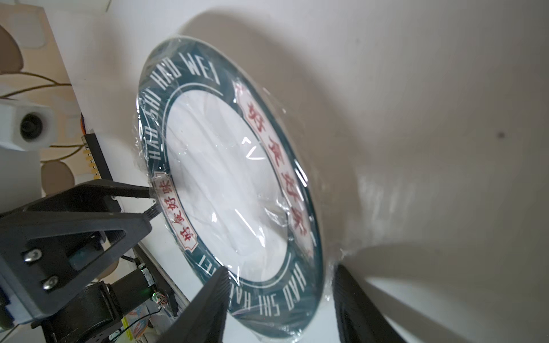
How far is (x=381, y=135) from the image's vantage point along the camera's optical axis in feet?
0.20

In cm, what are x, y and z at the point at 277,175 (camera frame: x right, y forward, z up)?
(0.0, 9.1, -0.3)

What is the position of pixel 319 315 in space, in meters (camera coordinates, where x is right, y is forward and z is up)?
(0.025, 0.110, -0.078)

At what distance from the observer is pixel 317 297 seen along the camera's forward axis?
9.2 cm

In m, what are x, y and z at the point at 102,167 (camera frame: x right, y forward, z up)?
(-0.386, 0.425, 0.005)

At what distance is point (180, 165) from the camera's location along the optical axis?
0.16m

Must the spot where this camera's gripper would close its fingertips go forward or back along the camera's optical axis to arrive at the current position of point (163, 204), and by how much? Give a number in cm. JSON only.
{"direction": "forward", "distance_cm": 9.3}

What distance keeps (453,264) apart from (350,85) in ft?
0.21

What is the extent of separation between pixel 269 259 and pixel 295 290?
0.074ft

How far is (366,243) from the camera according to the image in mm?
79

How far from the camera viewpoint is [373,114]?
0.200 feet

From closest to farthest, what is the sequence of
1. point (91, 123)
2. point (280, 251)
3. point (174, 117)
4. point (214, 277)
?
point (214, 277) < point (280, 251) < point (174, 117) < point (91, 123)

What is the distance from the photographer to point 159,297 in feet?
1.20

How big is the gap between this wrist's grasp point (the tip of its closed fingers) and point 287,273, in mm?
16

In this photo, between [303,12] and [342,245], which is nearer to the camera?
[303,12]

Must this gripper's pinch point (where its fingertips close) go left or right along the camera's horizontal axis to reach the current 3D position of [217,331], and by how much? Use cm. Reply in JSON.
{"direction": "left", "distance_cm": 2.6}

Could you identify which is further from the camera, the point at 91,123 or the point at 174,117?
the point at 91,123

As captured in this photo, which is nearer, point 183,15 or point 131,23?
point 183,15

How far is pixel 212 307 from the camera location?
7.5 cm

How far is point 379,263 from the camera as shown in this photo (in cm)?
7.8

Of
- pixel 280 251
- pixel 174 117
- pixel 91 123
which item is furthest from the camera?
pixel 91 123

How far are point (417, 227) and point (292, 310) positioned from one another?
0.264ft

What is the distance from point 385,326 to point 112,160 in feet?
1.55

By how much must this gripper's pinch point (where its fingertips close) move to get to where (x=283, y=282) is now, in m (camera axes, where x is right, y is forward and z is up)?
(0.004, 0.018, -0.012)

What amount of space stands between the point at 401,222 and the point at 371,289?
0.115 ft

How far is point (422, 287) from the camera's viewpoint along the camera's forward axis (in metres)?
0.07

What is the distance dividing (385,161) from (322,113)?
2.6 centimetres
